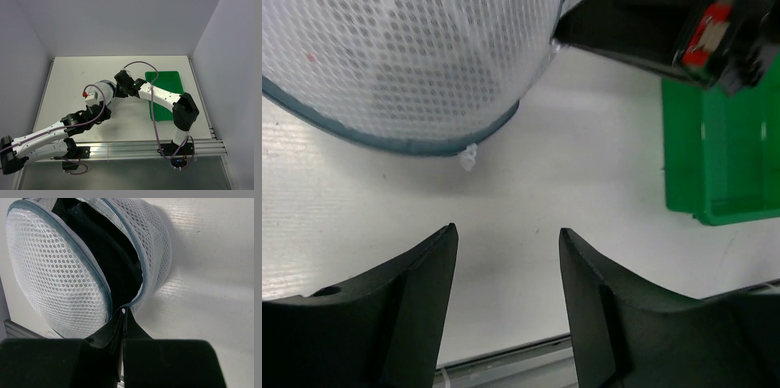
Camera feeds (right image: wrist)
Straight-line distance, gripper fingertips to the green tray near [723, 154]?
[a] 16.8 inches
[b] 10.1 inches
[c] 28.0 inches
a
Robot, is the laundry bag near [408, 73] under 2 inches from your finger tips?
[a] No
[b] Yes
a
